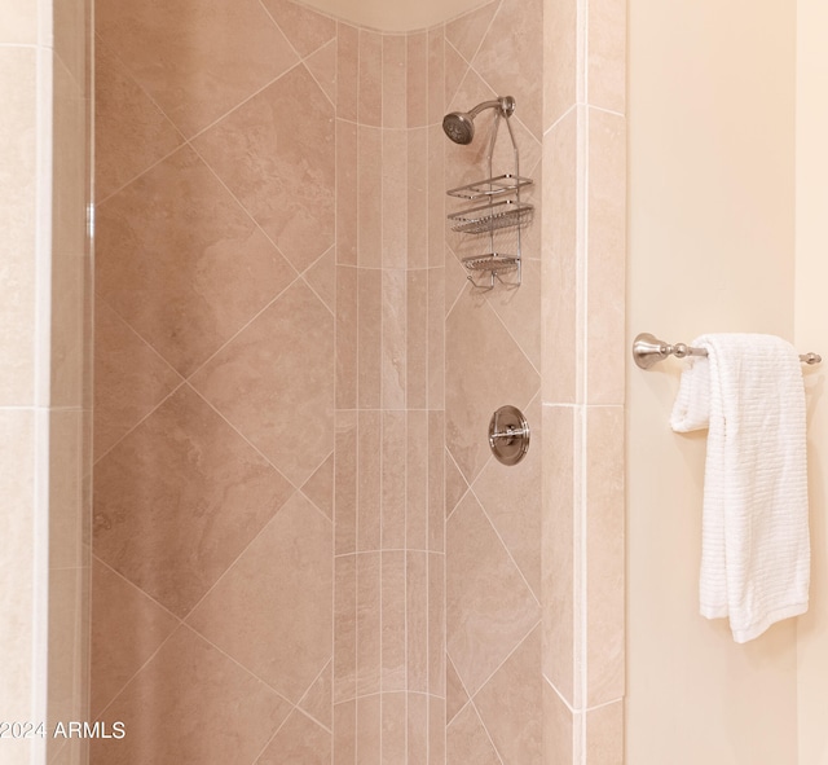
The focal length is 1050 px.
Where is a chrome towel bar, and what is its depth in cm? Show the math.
Position in the image: (664, 350)
Edges: (633, 348), (822, 359)
Span in the image = √((822 − 633)² + (359 − 348)²) = 189 px
Real span ≈ 40.1 cm
Distance = focal length × real span ÷ span in the image = 1050 × 40.1 ÷ 189 = 222.8 cm
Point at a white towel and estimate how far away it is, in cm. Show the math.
Position in the image: (751, 479)
Edges: (740, 334), (758, 634)
Span in the image = √((758 − 740)² + (634 − 334)²) = 301 px
Real span ≈ 64.4 cm
Distance = focal length × real span ÷ span in the image = 1050 × 64.4 ÷ 301 = 224.7 cm
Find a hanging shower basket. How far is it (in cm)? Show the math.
Position in the image: (494, 216)
Edges: (489, 289), (510, 99)
Span in the image = √((510 − 489)² + (289 − 99)²) = 191 px
Real span ≈ 54.8 cm
Distance = focal length × real span ÷ span in the image = 1050 × 54.8 ÷ 191 = 301.3 cm
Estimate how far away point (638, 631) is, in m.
2.241
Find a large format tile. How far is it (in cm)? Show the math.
Position in the image: (184, 260)
Edges: (148, 172), (220, 346)
Span in the image = √((220 − 148)² + (346 − 172)²) = 188 px
Real span ≈ 51.1 cm
Distance = focal length × real span ÷ span in the image = 1050 × 51.1 ÷ 188 = 285.4 cm
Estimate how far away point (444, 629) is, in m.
3.238
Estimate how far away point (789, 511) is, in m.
2.309
